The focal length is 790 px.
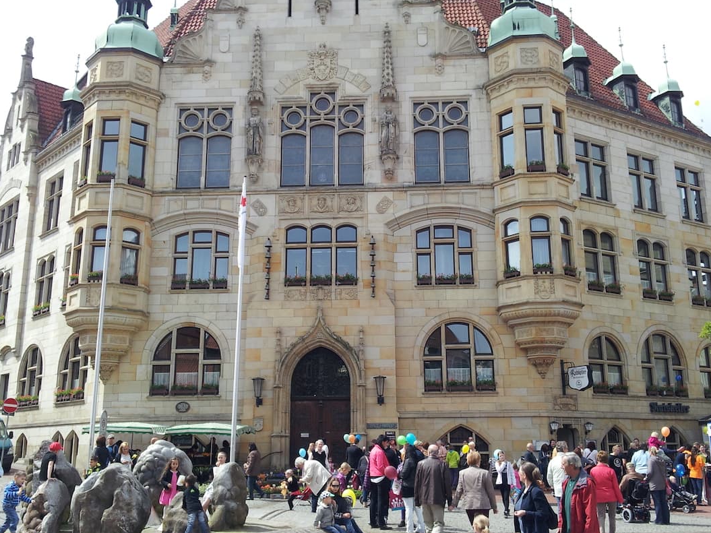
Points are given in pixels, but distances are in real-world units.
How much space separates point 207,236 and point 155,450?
15.4m

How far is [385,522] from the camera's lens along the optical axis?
16709 mm

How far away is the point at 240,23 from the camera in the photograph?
31.9 metres

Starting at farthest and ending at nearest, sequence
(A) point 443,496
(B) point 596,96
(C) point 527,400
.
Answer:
(B) point 596,96
(C) point 527,400
(A) point 443,496

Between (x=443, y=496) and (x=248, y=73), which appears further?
(x=248, y=73)

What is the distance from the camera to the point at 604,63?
38228mm

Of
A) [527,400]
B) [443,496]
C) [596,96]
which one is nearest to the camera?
[443,496]

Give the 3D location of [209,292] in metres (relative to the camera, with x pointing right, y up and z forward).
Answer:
(-5.47, -0.96, 29.47)

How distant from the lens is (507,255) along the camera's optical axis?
2891 cm

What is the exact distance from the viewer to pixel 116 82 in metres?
30.4

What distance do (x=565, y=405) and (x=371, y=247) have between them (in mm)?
8961

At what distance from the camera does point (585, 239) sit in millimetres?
30836

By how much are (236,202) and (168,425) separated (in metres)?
8.60

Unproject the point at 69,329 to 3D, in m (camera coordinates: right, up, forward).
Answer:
(-11.36, -2.49, 31.32)

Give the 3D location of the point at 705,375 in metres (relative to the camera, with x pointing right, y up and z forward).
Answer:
(14.39, -4.49, 32.44)

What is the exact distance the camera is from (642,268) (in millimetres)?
32078

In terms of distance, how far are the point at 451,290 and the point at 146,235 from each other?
11651mm

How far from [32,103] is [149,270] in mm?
14723

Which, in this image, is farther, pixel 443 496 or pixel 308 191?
pixel 308 191

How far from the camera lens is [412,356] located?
2845 cm

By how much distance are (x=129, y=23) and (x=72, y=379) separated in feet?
46.9

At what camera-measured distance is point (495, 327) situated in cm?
2855
